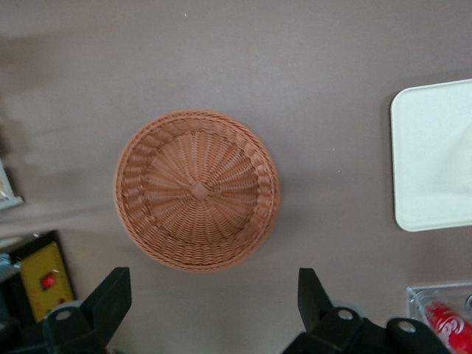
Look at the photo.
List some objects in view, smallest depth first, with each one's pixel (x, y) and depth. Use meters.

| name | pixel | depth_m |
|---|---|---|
| red soda bottle | [449, 325] | 0.490 |
| yellow and black box | [35, 279] | 0.508 |
| white plastic tray | [431, 125] | 0.512 |
| clear plastic container | [447, 309] | 0.524 |
| round wicker basket | [196, 190] | 0.542 |
| white plastic object | [8, 199] | 0.560 |

